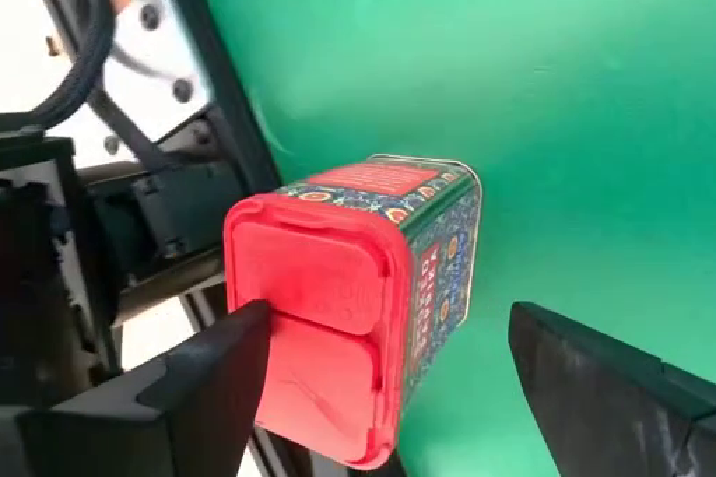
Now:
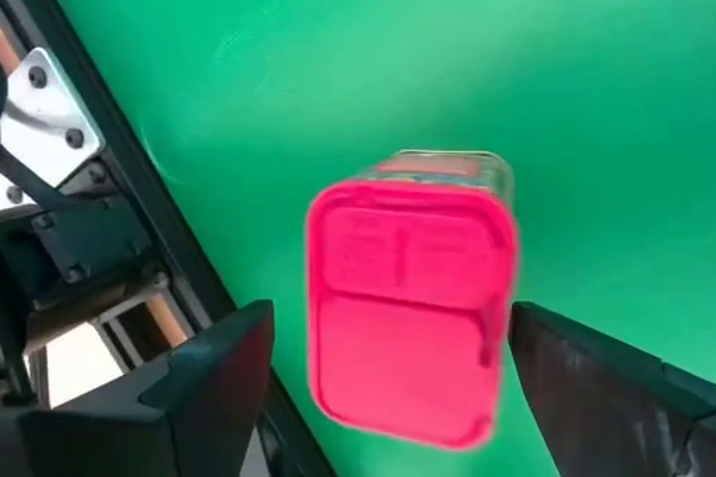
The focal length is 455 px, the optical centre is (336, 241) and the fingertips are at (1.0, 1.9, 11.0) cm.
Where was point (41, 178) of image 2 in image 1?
[141, 131]
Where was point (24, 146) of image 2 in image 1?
[128, 94]
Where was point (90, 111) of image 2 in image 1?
[201, 60]
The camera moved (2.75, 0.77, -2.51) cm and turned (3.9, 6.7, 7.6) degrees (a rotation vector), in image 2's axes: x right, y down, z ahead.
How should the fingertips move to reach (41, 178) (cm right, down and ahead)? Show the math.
Match in image 1: (141, 131)
Lens distortion: small, but the shift is too small to rely on once the turn is undone
Depth by eye ≈ 20.9 cm
Right of the camera ≈ -13.8 cm
Down from the camera ≈ -3.0 cm
From the fingertips = (right, down, depth) − fingertips = (-13.8, -3.0, 20.9) − (1.0, 1.9, 11.0) = (-14.8, -4.9, 9.9) cm
If I closed now, would that point be between the fingertips? no
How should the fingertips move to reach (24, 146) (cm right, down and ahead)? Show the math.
Match in image 1: (128, 94)
Lens distortion: small, but the shift is too small to rely on once the turn is undone
Depth by eye ≈ 21.3 cm
Right of the camera ≈ -14.8 cm
Down from the camera ≈ -4.6 cm
From the fingertips = (right, down, depth) − fingertips = (-14.8, -4.6, 21.3) − (1.0, 1.9, 11.0) = (-15.8, -6.5, 10.3) cm
If I closed now, would that point be between the fingertips? no
